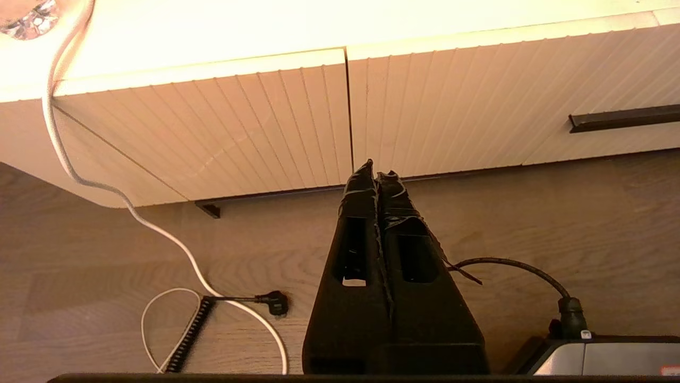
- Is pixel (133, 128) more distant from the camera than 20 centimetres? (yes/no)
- yes
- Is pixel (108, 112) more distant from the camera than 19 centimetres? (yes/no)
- yes
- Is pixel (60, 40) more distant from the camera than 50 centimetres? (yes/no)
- no
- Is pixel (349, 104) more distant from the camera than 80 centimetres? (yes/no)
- no
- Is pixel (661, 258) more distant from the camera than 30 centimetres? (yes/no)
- yes
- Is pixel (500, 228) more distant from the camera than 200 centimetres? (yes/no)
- no
